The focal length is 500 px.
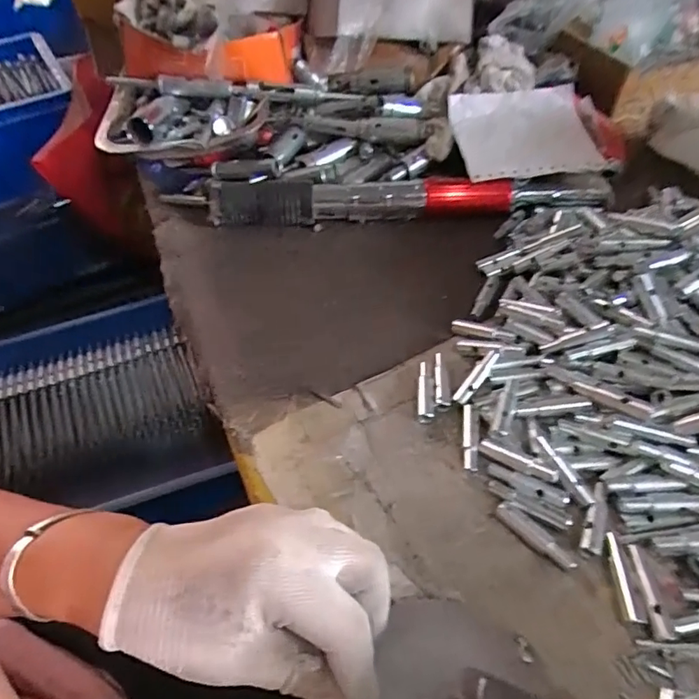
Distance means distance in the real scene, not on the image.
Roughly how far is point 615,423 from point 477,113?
0.364 meters

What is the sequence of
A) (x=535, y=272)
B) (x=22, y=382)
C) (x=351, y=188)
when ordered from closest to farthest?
(x=535, y=272), (x=351, y=188), (x=22, y=382)

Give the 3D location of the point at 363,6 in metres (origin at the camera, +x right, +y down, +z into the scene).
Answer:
(0.014, -0.352, 0.511)

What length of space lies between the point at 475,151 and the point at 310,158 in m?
0.174

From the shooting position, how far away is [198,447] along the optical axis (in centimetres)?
66.6

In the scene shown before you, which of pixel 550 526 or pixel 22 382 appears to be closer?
pixel 550 526

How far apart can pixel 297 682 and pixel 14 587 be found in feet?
0.465

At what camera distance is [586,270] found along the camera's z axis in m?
0.410

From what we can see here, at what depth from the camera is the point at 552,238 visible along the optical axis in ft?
1.465

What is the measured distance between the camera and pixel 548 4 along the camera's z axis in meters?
0.532

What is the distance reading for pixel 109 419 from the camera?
0.654 metres

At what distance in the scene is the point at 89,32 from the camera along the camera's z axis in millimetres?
642

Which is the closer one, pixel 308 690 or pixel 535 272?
pixel 308 690

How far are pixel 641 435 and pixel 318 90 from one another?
482mm

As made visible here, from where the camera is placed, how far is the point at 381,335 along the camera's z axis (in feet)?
1.917

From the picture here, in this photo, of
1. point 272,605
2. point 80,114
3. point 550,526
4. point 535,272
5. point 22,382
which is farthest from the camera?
point 80,114

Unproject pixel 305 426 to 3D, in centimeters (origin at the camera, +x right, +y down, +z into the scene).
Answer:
(-3.2, 5.6, 35.7)

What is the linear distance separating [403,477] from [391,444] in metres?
0.025

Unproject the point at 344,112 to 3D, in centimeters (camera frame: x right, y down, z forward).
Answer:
(-0.5, -26.7, 56.3)

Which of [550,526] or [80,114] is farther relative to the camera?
[80,114]

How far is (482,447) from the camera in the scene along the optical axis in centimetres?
33.9

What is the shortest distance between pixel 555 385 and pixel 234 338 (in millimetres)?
355

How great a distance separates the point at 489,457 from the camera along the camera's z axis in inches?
13.12
